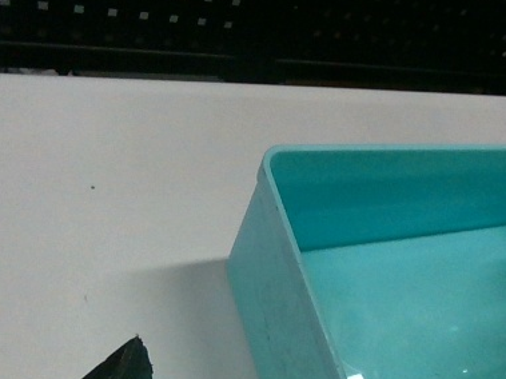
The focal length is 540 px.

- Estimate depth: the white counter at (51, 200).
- About 14 inches
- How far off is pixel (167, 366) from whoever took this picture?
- About 12 inches
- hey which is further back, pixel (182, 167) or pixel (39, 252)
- Pixel (182, 167)
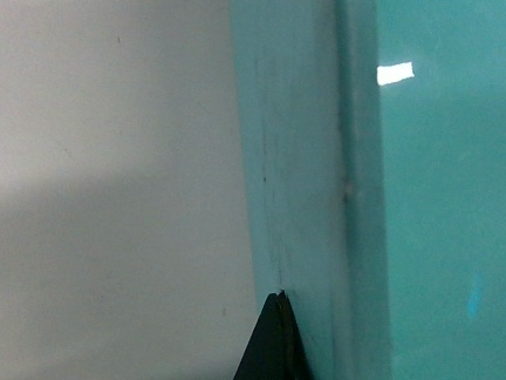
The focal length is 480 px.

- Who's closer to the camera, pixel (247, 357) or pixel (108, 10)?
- Pixel (247, 357)
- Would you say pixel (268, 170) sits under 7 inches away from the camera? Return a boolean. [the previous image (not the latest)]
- False
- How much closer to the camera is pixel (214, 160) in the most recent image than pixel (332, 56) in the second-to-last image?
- 26 inches
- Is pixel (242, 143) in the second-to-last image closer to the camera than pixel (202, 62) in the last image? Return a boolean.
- False
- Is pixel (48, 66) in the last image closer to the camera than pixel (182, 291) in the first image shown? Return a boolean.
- True
